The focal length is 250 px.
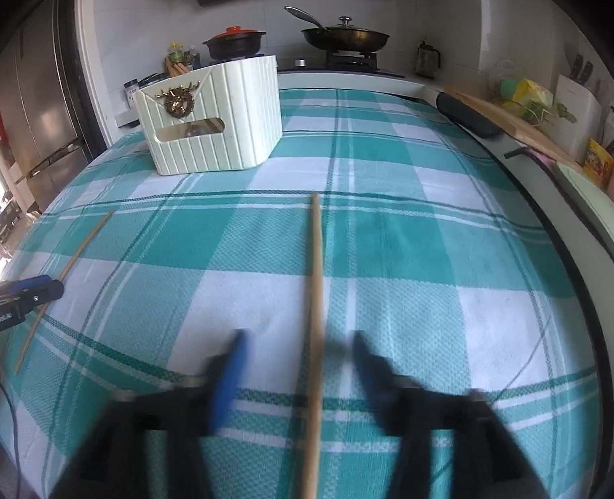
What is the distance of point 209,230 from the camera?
195 millimetres

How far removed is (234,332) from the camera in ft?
0.44

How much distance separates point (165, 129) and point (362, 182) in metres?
0.23

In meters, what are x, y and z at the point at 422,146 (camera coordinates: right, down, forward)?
(0.170, -0.154, 0.311)

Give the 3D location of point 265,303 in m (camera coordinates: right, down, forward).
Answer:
(-0.026, 0.033, 0.146)

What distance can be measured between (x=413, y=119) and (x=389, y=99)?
181 mm

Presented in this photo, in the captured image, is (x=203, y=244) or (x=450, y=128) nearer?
(x=203, y=244)

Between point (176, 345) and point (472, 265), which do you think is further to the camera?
point (472, 265)

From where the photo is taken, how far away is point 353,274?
0.16 m

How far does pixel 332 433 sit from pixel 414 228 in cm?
16.1

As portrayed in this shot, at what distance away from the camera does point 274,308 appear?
0.473ft

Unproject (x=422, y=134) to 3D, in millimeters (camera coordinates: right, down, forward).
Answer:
(196, -197, 349)

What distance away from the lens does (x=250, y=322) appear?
0.14m

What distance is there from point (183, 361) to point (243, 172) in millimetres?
208

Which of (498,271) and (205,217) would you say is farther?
(205,217)

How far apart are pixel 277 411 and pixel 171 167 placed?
297 millimetres

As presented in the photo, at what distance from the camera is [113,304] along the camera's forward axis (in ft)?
0.47

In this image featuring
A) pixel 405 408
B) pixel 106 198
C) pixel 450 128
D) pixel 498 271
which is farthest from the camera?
pixel 450 128

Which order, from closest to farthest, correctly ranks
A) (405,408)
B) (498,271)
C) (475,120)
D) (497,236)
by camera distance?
1. (405,408)
2. (498,271)
3. (497,236)
4. (475,120)

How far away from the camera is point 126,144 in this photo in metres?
0.45

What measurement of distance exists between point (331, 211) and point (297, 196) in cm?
3.9

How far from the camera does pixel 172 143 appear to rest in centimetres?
24.1

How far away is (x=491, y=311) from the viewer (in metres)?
0.13
